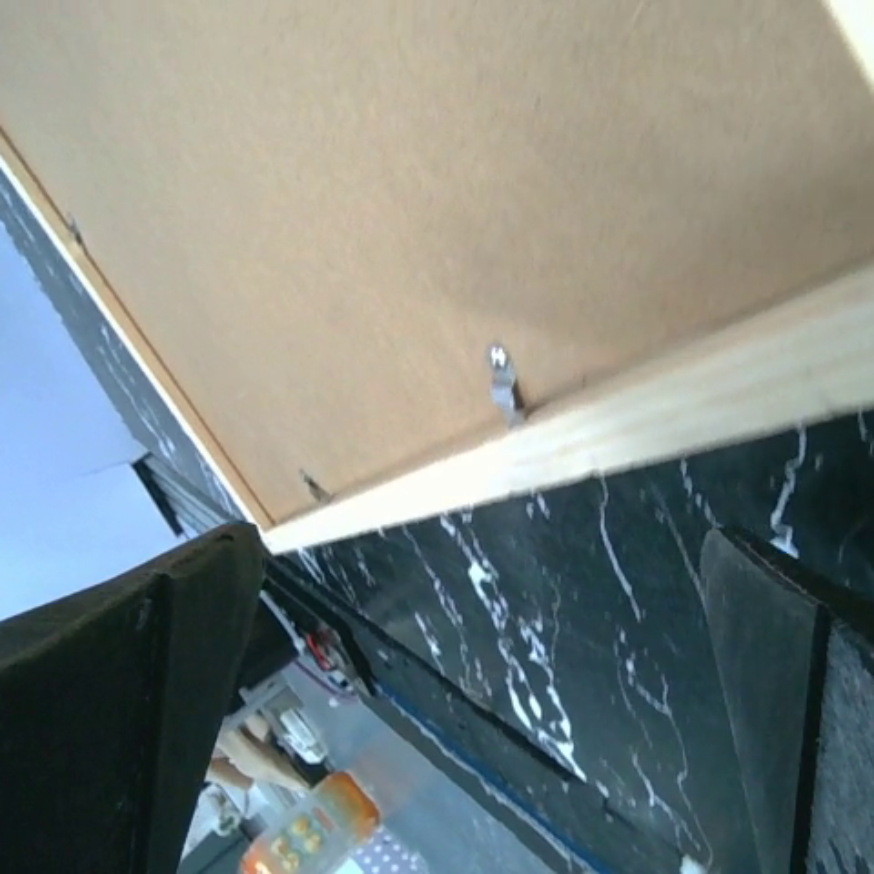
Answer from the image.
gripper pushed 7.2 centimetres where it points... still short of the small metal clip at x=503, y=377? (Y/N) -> N
